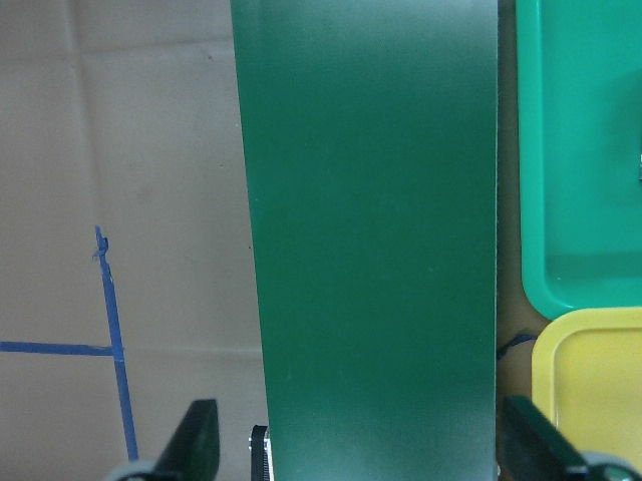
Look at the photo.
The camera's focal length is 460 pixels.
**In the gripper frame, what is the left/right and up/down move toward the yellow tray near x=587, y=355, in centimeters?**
right by 18.1 centimeters, down by 4.2 centimeters

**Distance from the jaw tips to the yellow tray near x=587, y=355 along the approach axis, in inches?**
6.9 inches

